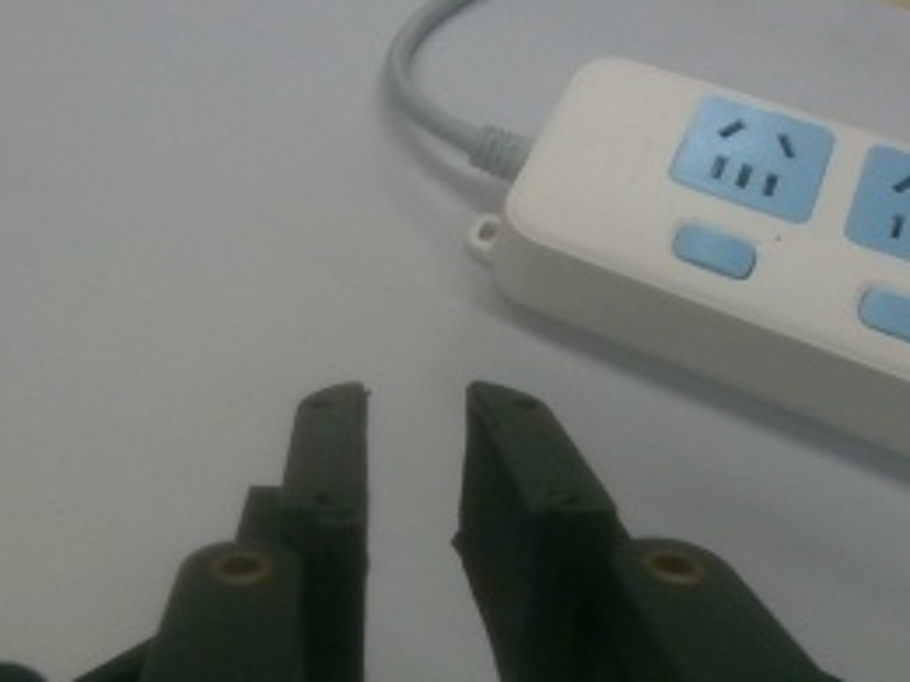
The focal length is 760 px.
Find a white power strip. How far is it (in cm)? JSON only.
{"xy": [834, 253], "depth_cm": 17.5}
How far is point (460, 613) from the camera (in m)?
0.171
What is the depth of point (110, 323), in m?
0.210
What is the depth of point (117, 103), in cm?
24.8
